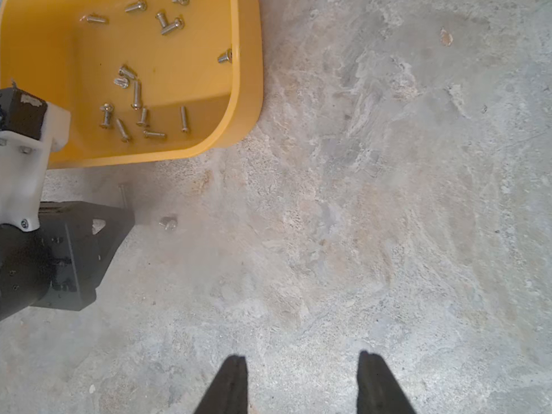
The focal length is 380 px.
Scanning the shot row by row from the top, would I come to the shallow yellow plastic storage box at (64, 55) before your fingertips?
yes
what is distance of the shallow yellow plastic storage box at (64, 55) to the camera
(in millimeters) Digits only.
401
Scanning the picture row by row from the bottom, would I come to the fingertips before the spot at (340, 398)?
no
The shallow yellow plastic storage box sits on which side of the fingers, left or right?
left
